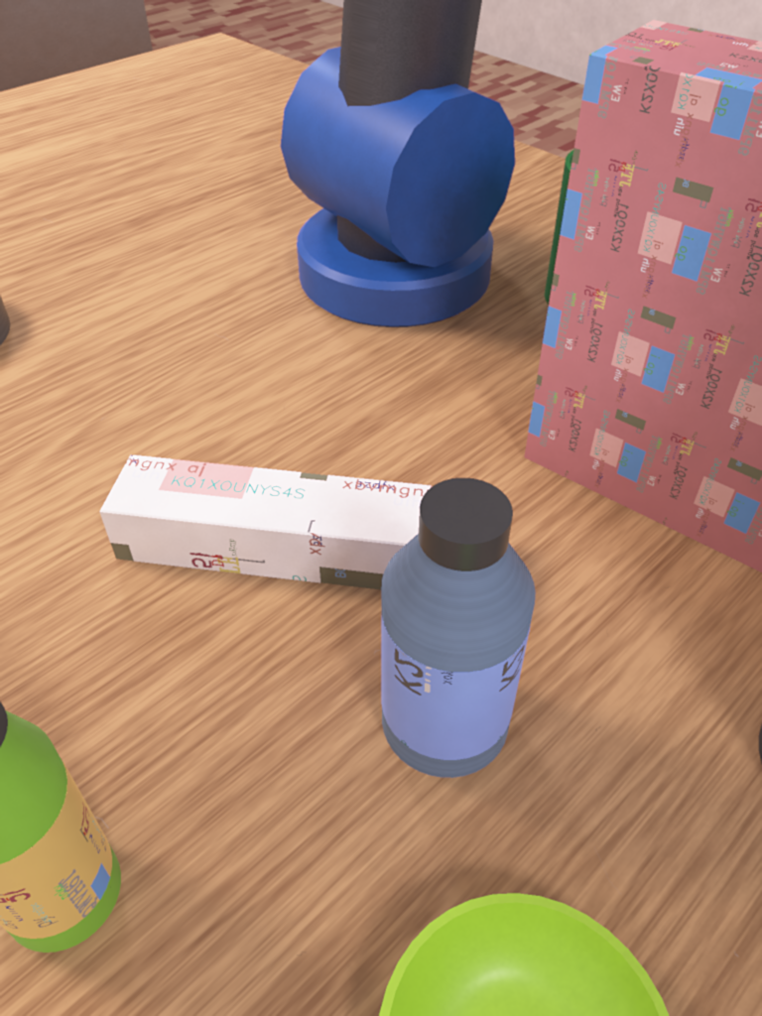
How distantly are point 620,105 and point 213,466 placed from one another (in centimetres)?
24.3

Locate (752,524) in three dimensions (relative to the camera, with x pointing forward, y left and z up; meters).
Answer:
(0.401, -0.179, -0.008)

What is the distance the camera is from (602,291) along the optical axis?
0.380 m

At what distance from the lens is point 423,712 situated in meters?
0.308

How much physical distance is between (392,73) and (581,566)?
30.5cm

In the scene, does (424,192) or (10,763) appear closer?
(10,763)

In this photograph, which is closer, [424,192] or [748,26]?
[424,192]

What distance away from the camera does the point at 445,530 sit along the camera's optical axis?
0.260 meters

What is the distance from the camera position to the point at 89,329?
56.8cm

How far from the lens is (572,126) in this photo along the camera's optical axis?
10.384ft

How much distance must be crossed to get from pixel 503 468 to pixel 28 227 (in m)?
0.458

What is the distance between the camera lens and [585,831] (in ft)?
1.058

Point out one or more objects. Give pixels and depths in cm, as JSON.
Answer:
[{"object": "bottle", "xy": [454, 631], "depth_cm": 27.3}]

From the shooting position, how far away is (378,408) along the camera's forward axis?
1.665ft

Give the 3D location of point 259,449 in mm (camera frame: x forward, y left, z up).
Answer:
(481, 70, 34)

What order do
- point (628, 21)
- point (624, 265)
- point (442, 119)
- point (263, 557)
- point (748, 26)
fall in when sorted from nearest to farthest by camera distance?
point (624, 265) < point (263, 557) < point (442, 119) < point (748, 26) < point (628, 21)

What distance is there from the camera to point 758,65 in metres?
0.312

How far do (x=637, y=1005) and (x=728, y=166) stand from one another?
0.973ft
